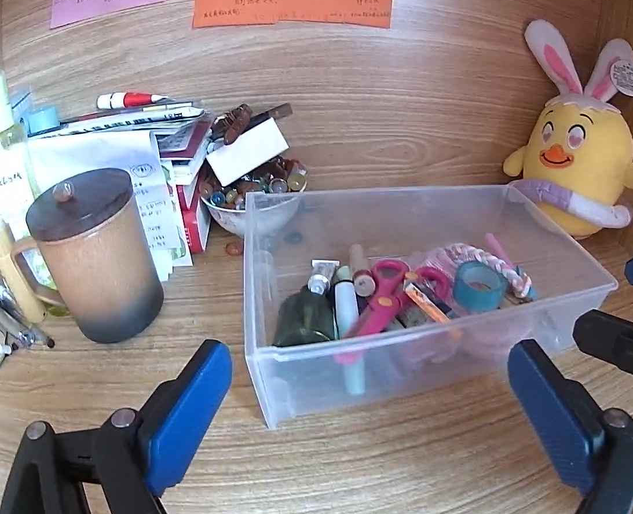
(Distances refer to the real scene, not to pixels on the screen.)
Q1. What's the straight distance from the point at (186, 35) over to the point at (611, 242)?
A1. 0.581 meters

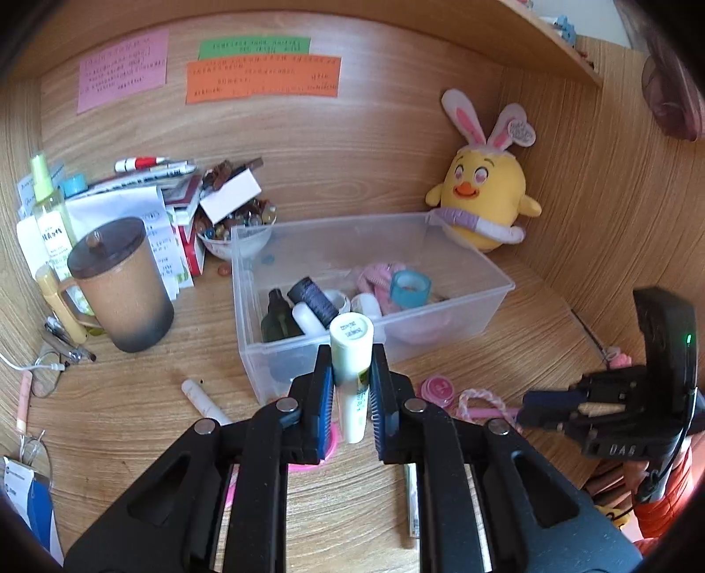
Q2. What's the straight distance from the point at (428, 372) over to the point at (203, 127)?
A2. 0.400 meters

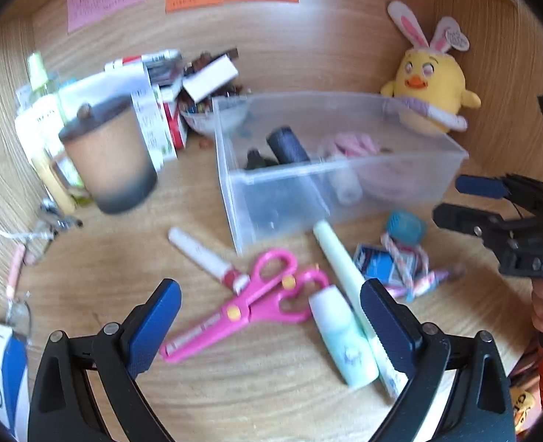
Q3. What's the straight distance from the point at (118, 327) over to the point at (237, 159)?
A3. 0.244 meters

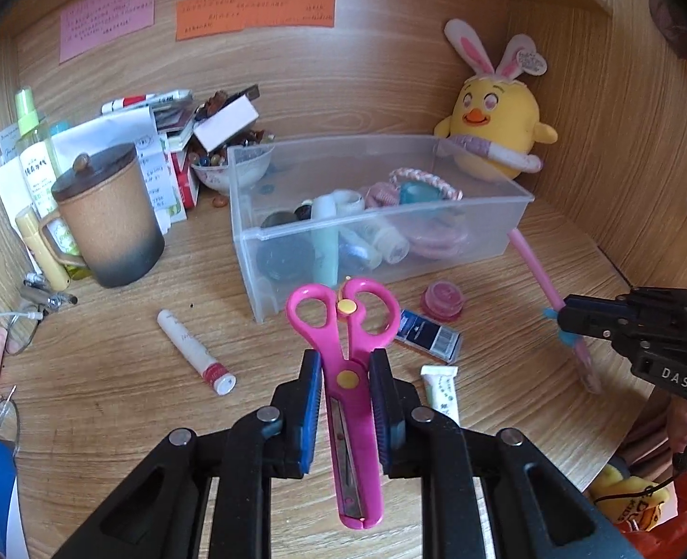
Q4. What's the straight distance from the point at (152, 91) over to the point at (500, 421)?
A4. 0.498 meters

